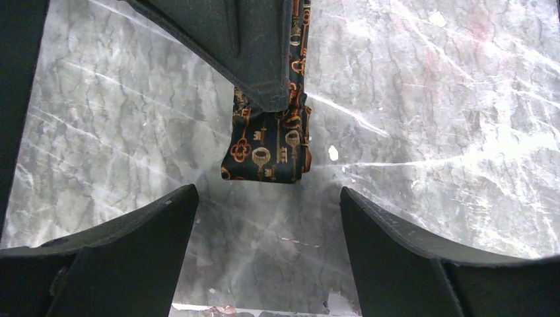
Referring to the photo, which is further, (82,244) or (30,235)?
(30,235)

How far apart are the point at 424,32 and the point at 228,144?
0.136 metres

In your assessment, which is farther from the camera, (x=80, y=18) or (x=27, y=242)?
(x=80, y=18)

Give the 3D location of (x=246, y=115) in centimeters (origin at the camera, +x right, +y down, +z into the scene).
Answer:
(-1.6, -2.1, 13.7)

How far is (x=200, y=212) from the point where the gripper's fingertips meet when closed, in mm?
38

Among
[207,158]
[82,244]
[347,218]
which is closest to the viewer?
[82,244]

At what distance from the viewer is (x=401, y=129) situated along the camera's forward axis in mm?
160

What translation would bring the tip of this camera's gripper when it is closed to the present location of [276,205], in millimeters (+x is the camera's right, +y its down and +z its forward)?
(5, 7, 4)

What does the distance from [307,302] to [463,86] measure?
0.489 feet

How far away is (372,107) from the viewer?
0.163m

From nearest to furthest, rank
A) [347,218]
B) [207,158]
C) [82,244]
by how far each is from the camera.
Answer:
[82,244], [347,218], [207,158]

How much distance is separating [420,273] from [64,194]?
17.7cm

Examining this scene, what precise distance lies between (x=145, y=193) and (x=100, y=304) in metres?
0.090

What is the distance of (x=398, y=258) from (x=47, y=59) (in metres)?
0.216

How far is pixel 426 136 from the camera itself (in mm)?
159

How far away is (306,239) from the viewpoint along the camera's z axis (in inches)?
5.91

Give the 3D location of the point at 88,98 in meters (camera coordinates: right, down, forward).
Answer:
(-0.113, -0.036, 0.166)

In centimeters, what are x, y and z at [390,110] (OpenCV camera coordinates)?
(6.4, -2.8, 16.2)

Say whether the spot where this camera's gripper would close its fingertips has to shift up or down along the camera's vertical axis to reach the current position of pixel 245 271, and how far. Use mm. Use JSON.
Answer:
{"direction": "down", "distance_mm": 40}

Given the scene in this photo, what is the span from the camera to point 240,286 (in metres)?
0.146

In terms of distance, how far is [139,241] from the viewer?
0.294 feet

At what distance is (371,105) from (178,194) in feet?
0.373

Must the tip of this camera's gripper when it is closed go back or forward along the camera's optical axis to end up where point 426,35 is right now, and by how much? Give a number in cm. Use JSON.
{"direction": "forward", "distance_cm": 2.1}

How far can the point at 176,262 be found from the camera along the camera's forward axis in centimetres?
12.3

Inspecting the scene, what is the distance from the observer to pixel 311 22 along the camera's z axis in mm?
173

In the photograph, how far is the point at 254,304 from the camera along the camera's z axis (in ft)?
0.475

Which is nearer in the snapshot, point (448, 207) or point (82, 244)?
point (82, 244)
